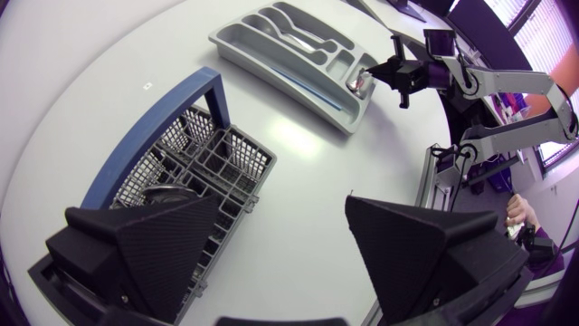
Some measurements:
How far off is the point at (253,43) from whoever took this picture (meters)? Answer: Looks like 0.426 meters.
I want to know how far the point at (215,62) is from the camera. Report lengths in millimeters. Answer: About 413 millimeters.
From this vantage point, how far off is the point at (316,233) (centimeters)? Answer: 30.7 centimeters or so.
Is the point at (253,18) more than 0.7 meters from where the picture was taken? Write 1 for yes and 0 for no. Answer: 0
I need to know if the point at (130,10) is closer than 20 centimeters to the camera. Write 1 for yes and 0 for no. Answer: 0
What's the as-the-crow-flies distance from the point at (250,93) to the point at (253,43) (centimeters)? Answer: approx 13.8 centimeters
